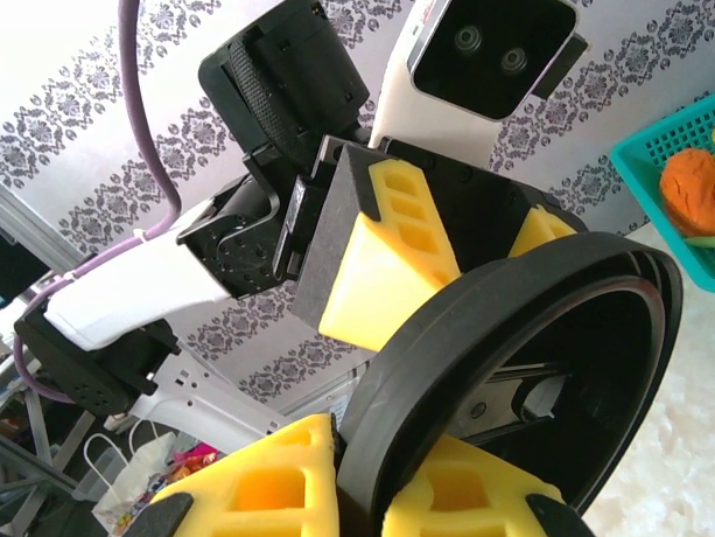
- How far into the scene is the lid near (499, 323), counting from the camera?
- The lid near (499, 323) sits about 0.061 meters away.
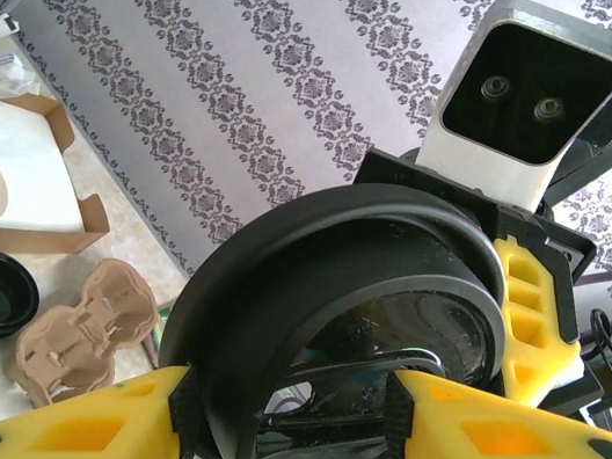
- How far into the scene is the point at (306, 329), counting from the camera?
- The point at (306, 329) sits about 0.085 meters away.
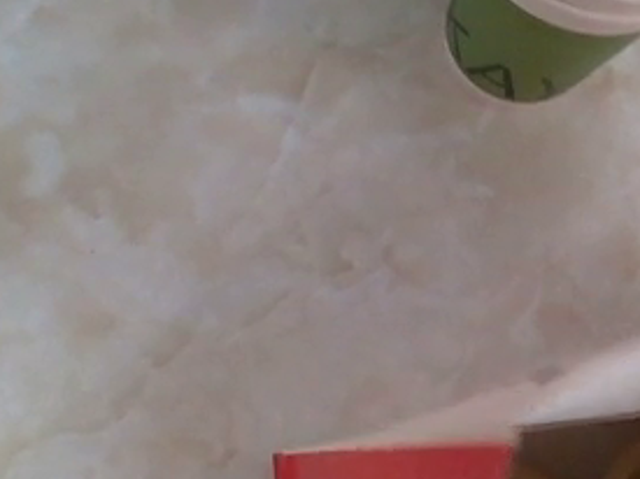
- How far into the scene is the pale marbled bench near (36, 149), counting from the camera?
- The pale marbled bench near (36, 149) sits about 0.375 meters away.
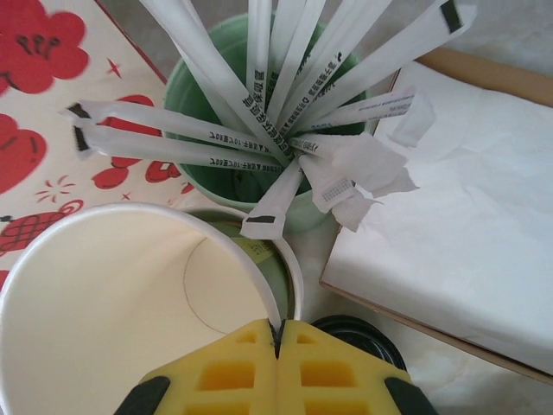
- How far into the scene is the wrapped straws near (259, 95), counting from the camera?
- The wrapped straws near (259, 95) sits about 0.206 meters away.
